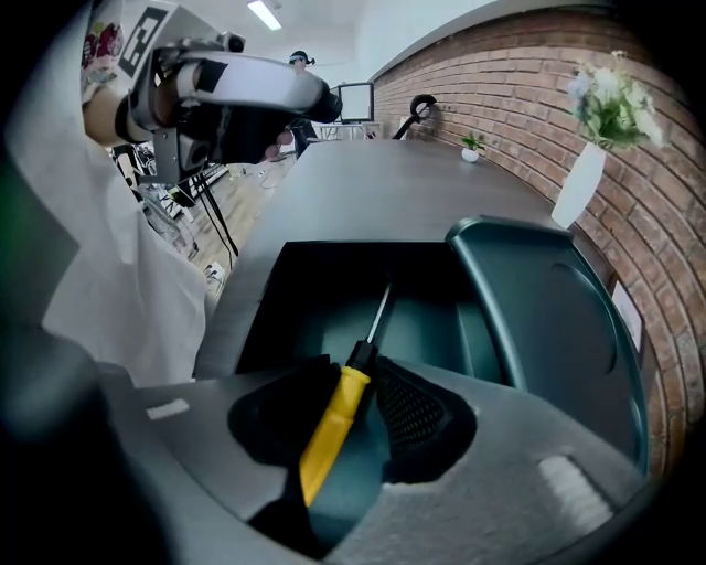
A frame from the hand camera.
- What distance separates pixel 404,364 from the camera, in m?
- The depth of pixel 404,364 is 0.078 m.
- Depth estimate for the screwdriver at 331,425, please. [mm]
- The estimated depth of the screwdriver at 331,425 from the camera is 82 mm.
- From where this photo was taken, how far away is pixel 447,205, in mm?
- Pixel 447,205 is at a depth of 248 mm.
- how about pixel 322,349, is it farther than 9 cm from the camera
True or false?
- true
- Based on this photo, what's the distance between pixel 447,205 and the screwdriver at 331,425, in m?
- The straight-line distance between pixel 447,205 and the screwdriver at 331,425 is 0.322 m.
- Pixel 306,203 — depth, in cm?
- Measured from the camera, pixel 306,203 is 26.8 cm away.
